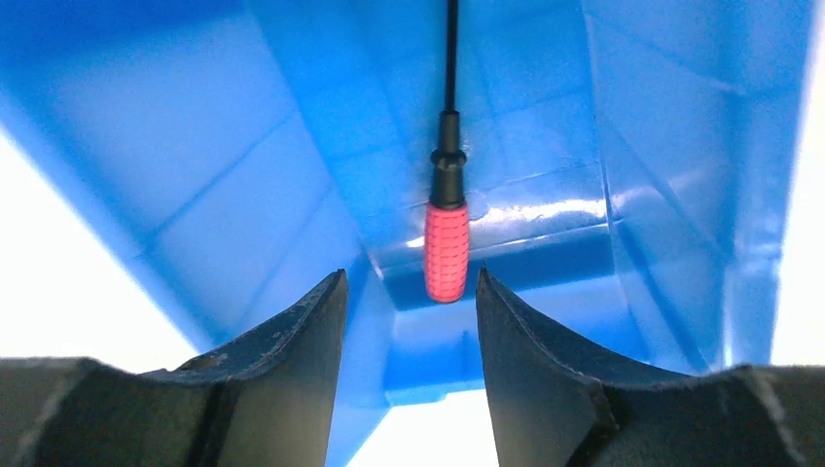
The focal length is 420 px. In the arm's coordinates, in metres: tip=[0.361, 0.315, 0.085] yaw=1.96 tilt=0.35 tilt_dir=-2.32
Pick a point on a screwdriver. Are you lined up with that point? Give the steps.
Screwdriver: at (447, 233)
Spot straight below the gripper: (430, 205)
Error right in the image ≈ 0.008 m
Error up in the image ≈ -0.012 m
Image right, in the arm's axes = (cos(yaw), sin(yaw)) = (cos(1.96), sin(1.96)) = (-0.379, 0.925)
Image up, in the arm's axes = (-sin(yaw), cos(yaw)) = (-0.925, -0.379)
Move = error right × image right + error up × image up = 0.008 × (-0.379, 0.925) + (-0.012) × (-0.925, -0.379) = (0.008, 0.012) m
New position = tip + move = (0.361, 0.315) + (0.008, 0.012) = (0.369, 0.327) m
Length of the move = √(0.008² + 0.012²) = 0.014 m
Lined up (within 0.02 m)? 0.014 < 0.02, so yes
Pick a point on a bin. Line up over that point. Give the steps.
Bin: at (243, 175)
Spot straight below the gripper: (430, 205)
Error right in the image ≈ -0.063 m
Error up in the image ≈ 0.030 m
Image right, in the arm's axes = (cos(yaw), sin(yaw)) = (cos(1.96), sin(1.96)) = (-0.379, 0.925)
Image up, in the arm's axes = (-sin(yaw), cos(yaw)) = (-0.925, -0.379)
Move = error right × image right + error up × image up = -0.063 × (-0.379, 0.925) + 0.030 × (-0.925, -0.379) = (-0.004, -0.070) m
New position = tip + move = (0.361, 0.315) + (-0.004, -0.070) = (0.357, 0.245) m
Length of the move = √((-0.004)² + (-0.070)²) = 0.070 m
Lined up before the move (within 0.02 m)? 0.070 ≥ 0.02, so no
